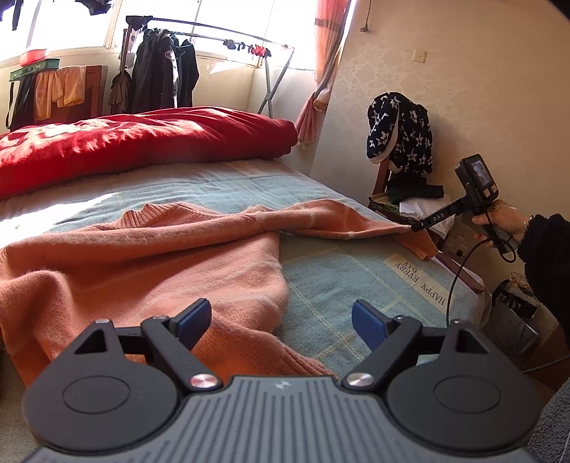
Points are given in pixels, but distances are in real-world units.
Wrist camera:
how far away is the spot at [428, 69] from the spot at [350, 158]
85.7 centimetres
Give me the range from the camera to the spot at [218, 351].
15.6 centimetres
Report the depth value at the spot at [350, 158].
178.8 centimetres
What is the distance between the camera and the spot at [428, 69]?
120.0 centimetres
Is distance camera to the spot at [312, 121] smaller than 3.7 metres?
yes
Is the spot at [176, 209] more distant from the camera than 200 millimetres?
yes
